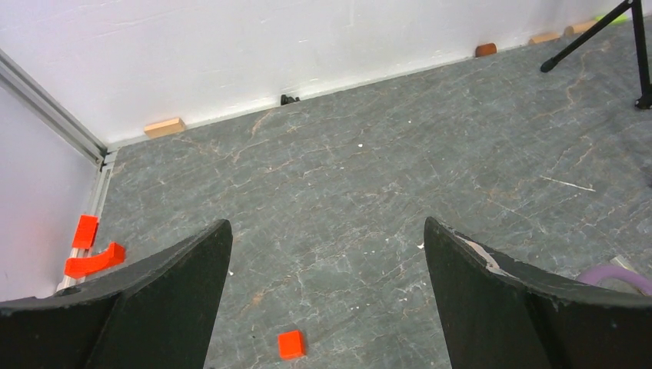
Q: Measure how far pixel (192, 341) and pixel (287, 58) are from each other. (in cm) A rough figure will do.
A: 58 centimetres
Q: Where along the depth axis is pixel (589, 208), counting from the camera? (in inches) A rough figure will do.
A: 17 inches
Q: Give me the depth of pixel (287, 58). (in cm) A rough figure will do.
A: 62 centimetres
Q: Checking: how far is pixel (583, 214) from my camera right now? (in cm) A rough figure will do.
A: 44 centimetres
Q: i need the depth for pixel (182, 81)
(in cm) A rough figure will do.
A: 61 centimetres
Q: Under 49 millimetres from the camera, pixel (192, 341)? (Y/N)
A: N
